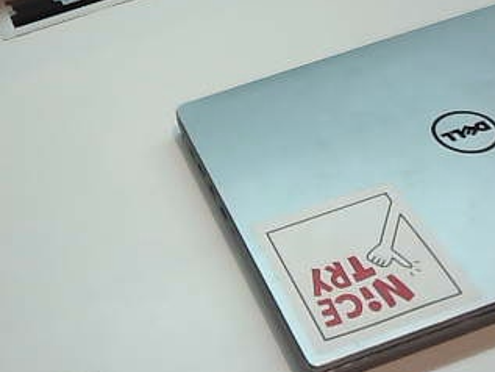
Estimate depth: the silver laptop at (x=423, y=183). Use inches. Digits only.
17

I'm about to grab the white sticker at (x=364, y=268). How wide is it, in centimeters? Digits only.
8

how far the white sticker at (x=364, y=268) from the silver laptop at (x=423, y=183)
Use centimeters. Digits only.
7

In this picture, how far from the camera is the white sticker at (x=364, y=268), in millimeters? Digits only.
388

